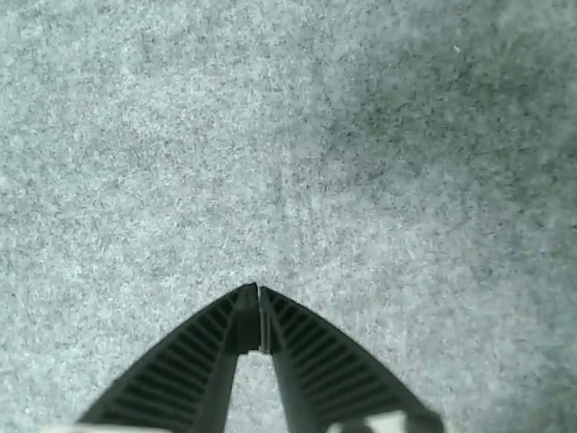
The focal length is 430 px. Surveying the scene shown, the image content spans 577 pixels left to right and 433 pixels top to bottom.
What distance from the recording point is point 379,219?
19.5 centimetres

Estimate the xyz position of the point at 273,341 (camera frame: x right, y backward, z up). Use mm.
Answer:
(-4, -113, -32)

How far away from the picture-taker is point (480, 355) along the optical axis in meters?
0.198

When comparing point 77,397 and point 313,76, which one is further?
point 77,397

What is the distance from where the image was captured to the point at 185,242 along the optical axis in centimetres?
20.8

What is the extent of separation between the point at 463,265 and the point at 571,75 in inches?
3.44

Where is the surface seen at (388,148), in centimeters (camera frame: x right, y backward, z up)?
(4.4, -18.9, 2.9)

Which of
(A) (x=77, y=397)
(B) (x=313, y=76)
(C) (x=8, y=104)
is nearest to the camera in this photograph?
(B) (x=313, y=76)

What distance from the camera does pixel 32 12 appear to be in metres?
0.199

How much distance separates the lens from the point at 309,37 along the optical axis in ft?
0.607

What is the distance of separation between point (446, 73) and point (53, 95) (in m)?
0.177

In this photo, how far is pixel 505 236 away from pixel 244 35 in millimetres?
142

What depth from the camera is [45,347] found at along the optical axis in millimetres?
229

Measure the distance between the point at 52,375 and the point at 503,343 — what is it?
0.227 meters

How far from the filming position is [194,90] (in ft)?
0.640

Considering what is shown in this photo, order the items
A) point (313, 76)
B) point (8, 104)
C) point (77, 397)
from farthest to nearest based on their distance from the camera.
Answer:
point (77, 397)
point (8, 104)
point (313, 76)

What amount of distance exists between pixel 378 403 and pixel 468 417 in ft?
0.490

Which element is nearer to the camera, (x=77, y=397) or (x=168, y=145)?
(x=168, y=145)

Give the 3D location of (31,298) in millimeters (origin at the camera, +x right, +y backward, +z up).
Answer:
(-134, -225, -43)

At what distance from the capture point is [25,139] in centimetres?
21.0

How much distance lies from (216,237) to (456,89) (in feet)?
0.404

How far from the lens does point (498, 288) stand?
19.3 centimetres
